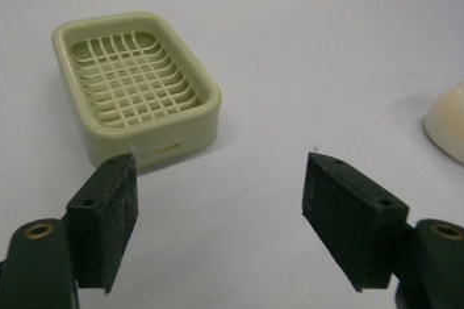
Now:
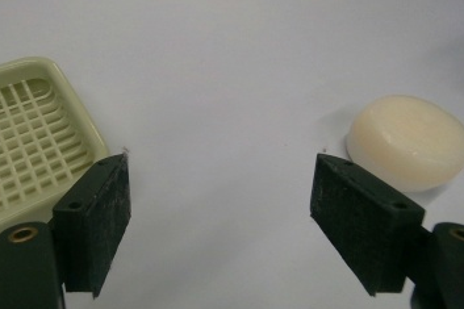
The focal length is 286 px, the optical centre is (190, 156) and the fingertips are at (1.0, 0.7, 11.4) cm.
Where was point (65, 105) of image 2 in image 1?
[172, 55]
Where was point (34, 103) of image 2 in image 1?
[141, 52]
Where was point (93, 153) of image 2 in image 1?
[206, 95]
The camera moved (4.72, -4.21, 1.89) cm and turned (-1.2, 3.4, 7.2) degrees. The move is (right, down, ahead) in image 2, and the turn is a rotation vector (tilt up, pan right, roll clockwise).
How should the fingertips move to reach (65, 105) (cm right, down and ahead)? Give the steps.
Match in image 1: (172, 55)
Lens distortion: small
Corrected for the turn = (172, 55) rotated by (1.2, -3.4, -7.2) degrees = (142, 52)
Disparity in x = 142 - 65 = 77 px
Pixels from centre = 142 - 190 = -48 px
Depth = (focal length * move right - pixels from centre * move ahead) / disparity = (286 * 4.72 - (-48) * 1.89) / 77 = (1349.92 - (-90.72)) / 77 = 1440.64 / 77 = 18.7 cm
Right of the camera = (x - centre x) * depth / focal length = (65 - 190) * 18.7 / 286 = -8.2 cm
Down from the camera = (y - centre y) * depth / focal length = (105 - 156) * 18.7 / 286 = -3.3 cm
Offset = (right, down, depth) - fingertips = (-8.2, -3.3, 18.7) - (1.0, 0.7, 11.4) = (-9.2, -4.0, 7.3) cm
Would closing now pinch that exact spot? no
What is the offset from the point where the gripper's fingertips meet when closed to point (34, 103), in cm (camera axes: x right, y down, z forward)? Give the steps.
Match in image 1: (141, 52)
Lens distortion: small
Corrected for the turn = (141, 52) rotated by (1.2, -3.4, -7.2) degrees = (110, 52)
Disparity in x = 110 - 34 = 76 px
Pixels from centre = 110 - 190 = -80 px
Depth = (focal length * move right - pixels from centre * move ahead) / disparity = (286 * 4.72 - (-80) * 1.89) / 76 = (1349.92 - (-151.2)) / 76 = 1501.12 / 76 = 19.8 cm
Right of the camera = (x - centre x) * depth / focal length = (34 - 190) * 19.8 / 286 = -10.8 cm
Down from the camera = (y - centre y) * depth / focal length = (103 - 156) * 19.8 / 286 = -3.7 cm
Offset = (right, down, depth) - fingertips = (-10.8, -3.7, 19.8) - (1.0, 0.7, 11.4) = (-11.8, -4.4, 8.4) cm
Would closing now pinch that exact spot? no
